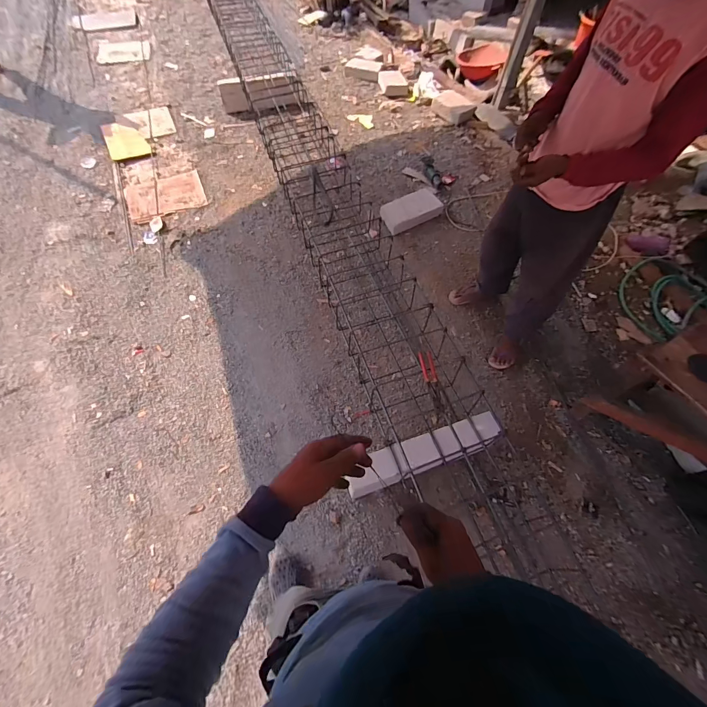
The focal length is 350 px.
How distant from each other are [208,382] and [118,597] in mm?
796

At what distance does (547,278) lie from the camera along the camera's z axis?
4.098 feet

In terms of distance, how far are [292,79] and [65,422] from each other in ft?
7.850

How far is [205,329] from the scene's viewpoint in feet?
5.518

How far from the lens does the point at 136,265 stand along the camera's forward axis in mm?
1878

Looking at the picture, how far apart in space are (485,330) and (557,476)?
693 millimetres

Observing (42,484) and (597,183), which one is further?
(42,484)

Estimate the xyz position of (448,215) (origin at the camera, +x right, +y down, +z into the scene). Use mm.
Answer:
(565, -818, 2094)

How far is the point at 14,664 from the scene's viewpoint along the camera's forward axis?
1.075 metres

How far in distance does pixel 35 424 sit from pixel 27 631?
2.376 ft

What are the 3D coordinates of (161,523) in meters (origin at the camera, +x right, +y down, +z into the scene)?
(-0.694, 0.617, 1.279)

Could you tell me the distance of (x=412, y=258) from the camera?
1.928 m

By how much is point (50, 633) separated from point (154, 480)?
0.505m

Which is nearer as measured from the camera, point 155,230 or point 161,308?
point 161,308

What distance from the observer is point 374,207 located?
7.186 ft

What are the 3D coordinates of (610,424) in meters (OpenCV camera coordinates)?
(1.096, 0.301, 1.505)

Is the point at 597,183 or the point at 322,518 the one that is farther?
the point at 322,518

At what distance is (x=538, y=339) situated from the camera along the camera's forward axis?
1656 millimetres

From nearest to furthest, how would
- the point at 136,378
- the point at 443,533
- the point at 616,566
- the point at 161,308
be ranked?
1. the point at 443,533
2. the point at 616,566
3. the point at 136,378
4. the point at 161,308

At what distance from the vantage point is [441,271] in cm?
190.5

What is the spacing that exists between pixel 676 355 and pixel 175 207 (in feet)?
7.976

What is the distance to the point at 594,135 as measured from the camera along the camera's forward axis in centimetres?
89.7

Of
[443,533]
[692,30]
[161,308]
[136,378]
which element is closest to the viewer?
[443,533]
